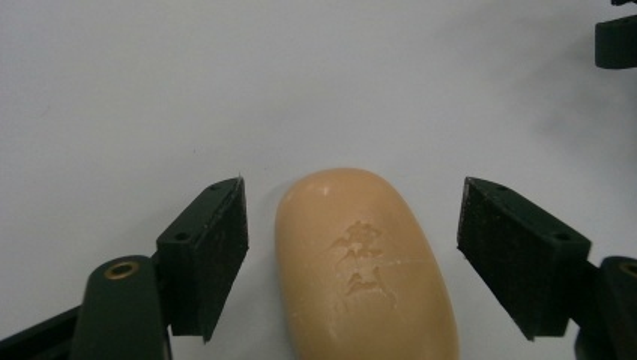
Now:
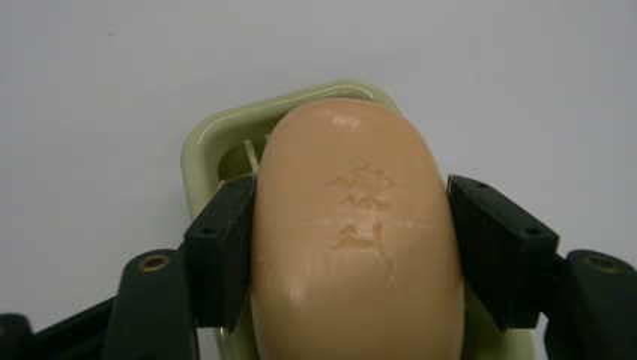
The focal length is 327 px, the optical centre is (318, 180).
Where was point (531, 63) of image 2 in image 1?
[111, 93]
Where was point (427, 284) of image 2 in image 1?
moved
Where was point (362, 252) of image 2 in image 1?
moved
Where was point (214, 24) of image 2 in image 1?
out of view
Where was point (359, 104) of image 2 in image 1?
moved
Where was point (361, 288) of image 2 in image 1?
moved
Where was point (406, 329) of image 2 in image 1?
moved
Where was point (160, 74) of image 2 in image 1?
out of view
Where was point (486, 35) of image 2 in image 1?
[72, 71]
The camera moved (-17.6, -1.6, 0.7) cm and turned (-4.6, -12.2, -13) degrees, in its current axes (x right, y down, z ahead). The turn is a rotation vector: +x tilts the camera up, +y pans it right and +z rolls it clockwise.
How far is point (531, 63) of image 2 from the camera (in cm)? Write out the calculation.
Same point in image 1: (111, 93)
Lens distortion: small
Corrected for the turn = (111, 93) rotated by (4.6, 12.2, 13) degrees = (218, 40)
Parallax in x = 218 - 531 = -313 px
Pixels from centre = 218 - 318 = -100 px
Depth = (focal length × move right - pixels from centre × move ahead) / parallax = (327 × (-17.6) - (-100) × 0.7) / (-313) = (-5755.2 - (-70)) / (-313) = -5685.2 / (-313) = 18.2 cm
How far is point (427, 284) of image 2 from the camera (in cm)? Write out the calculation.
Same point in image 1: it moved, so can't triangulate
Depth ≈ 7.4 cm
